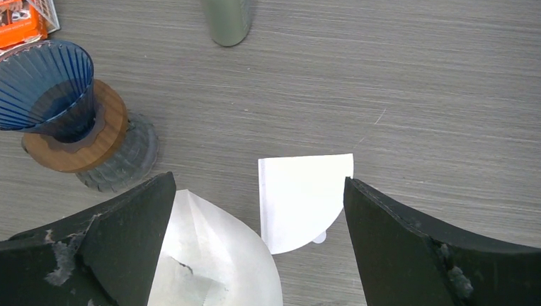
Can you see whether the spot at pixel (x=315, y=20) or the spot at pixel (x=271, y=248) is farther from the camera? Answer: the spot at pixel (x=315, y=20)
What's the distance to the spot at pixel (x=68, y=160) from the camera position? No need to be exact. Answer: 28 centimeters
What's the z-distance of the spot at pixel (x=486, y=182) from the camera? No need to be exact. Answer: 38 centimeters
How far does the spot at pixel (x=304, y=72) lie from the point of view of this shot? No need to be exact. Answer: 43 centimeters
